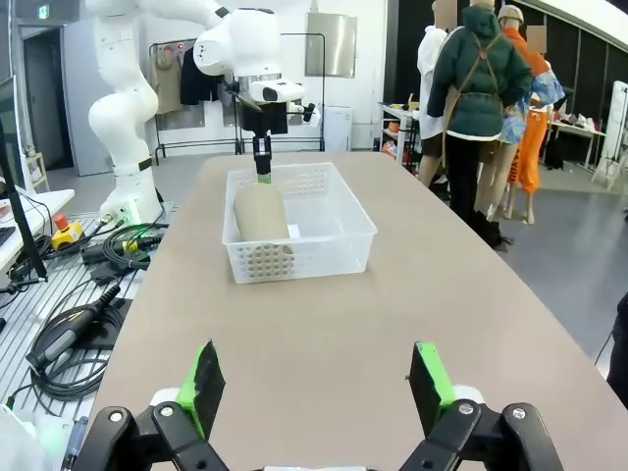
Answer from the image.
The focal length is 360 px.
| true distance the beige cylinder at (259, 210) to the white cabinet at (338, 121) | 370.1 cm. |
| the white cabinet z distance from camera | 393.1 cm. |
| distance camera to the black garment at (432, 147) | 228.9 cm. |
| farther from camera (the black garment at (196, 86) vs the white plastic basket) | The black garment. |
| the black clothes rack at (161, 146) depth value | 375.2 cm. |
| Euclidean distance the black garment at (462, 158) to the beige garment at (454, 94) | 37.6 cm. |
